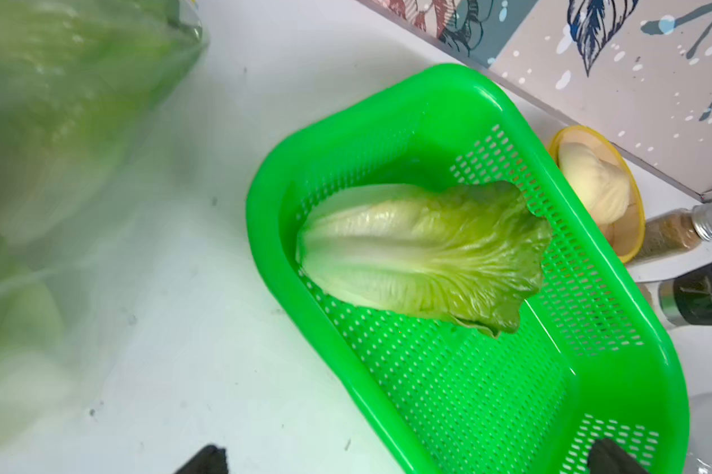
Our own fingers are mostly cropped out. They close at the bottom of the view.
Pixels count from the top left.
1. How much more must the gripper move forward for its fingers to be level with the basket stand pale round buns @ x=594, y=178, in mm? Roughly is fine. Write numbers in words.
Three hundred twenty-one millimetres.
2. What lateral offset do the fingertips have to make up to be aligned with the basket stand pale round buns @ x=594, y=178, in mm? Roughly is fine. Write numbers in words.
Right by two hundred millimetres.
